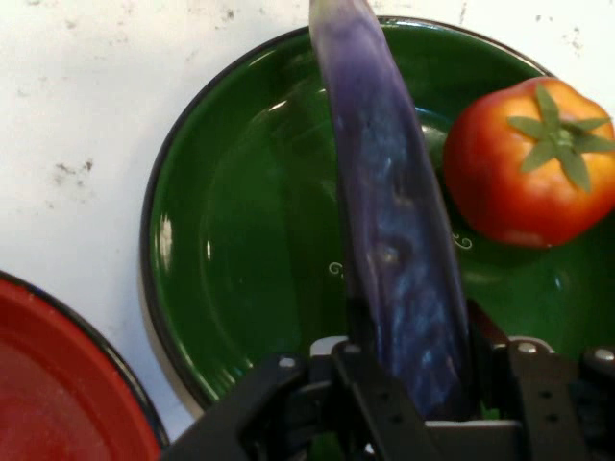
What's the range from the camera to the aubergine @ (388, 211)? Reply in plain English.
Roughly 17.3 cm from the viewpoint.
How far does the camera sit from the tomato @ (528, 163)? Reply in plain English.
That's 23.3 cm.
For the spot at pixel (194, 85) and the green plate @ (191, 289), which is farther from the camera? Reply in plain English.
The farther one is the spot at pixel (194, 85).
What's the camera's distance to the spot at pixel (96, 122)? Reply in plain English.
The depth is 29.5 cm.
How far apart, point to point, are the tomato @ (528, 163) and the aubergine @ (388, 211)? Reply in plain English.
approx 9.0 cm
Need to know if the spot at pixel (127, 111) is further from the camera than the spot at pixel (191, 252). Write 1 for yes and 0 for no.
1
